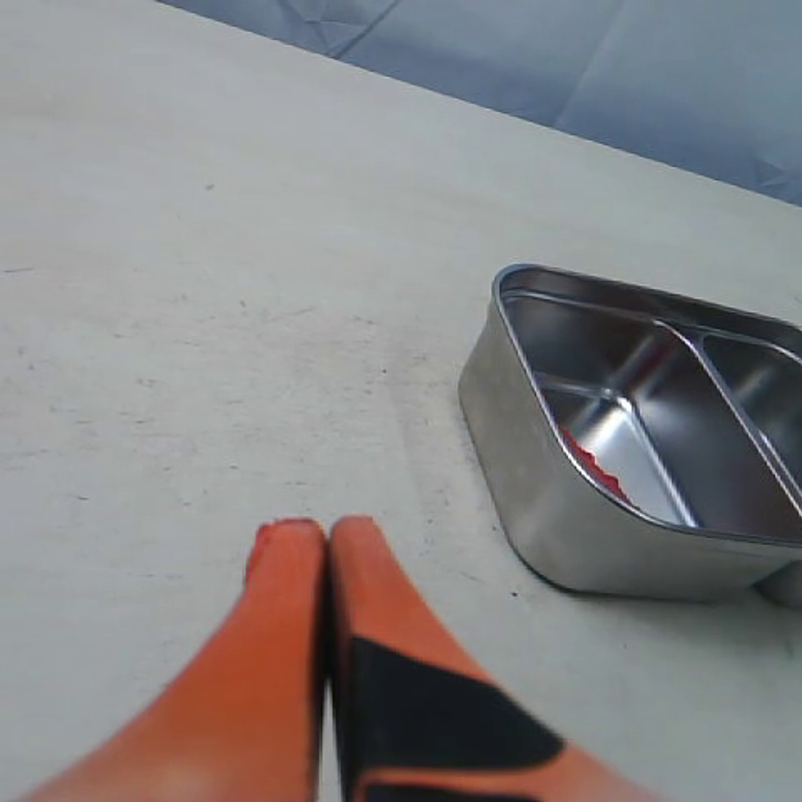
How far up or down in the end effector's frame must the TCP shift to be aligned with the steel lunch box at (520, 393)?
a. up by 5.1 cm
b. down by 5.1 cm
b
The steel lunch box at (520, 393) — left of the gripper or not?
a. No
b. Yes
a
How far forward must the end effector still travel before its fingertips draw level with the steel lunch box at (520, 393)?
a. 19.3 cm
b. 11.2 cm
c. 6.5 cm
a
